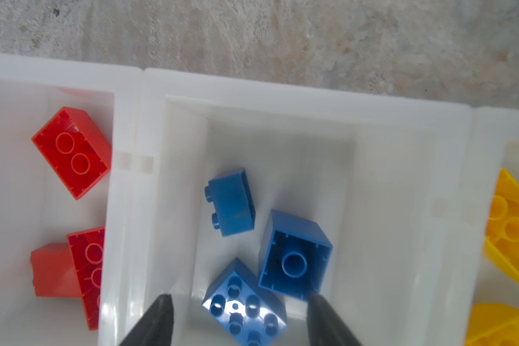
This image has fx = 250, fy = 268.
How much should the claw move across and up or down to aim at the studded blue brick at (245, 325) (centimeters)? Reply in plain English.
To line the gripper up with the studded blue brick at (245, 325), it should move 0.1 cm to the left and 6.9 cm down.
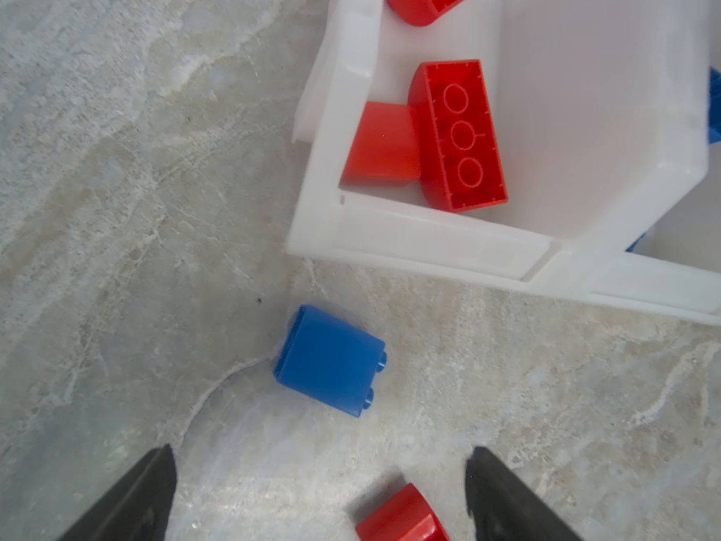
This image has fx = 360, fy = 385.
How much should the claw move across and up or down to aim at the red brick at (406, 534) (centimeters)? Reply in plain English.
To line the gripper up with the red brick at (406, 534), it should move 3.5 cm to the right and 7.1 cm down.
